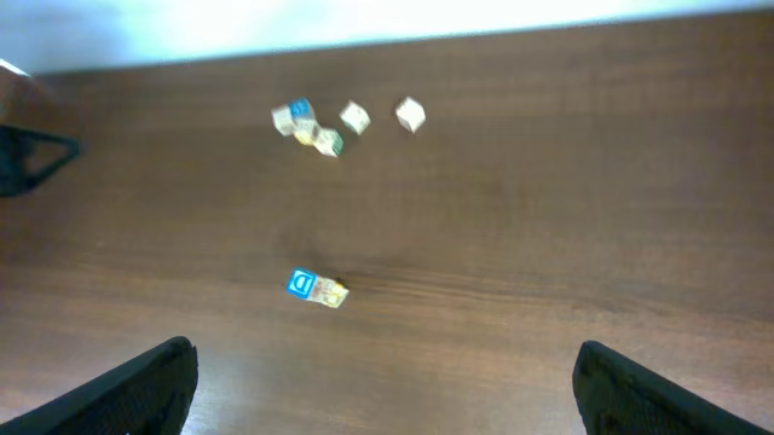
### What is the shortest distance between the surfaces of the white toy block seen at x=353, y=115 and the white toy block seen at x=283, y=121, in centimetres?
8.1 cm.

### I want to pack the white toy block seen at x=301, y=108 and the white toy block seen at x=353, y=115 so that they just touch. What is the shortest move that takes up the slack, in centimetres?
5.0 cm.

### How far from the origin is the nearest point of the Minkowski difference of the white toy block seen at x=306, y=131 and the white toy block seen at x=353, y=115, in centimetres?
3.7 cm.

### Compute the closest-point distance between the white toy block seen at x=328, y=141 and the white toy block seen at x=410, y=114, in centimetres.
9.0 cm.

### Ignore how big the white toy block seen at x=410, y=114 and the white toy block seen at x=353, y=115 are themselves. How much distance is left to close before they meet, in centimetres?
4.7 cm.

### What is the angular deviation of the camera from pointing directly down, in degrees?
22 deg.

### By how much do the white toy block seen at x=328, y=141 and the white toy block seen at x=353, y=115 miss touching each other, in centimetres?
2.1 cm.

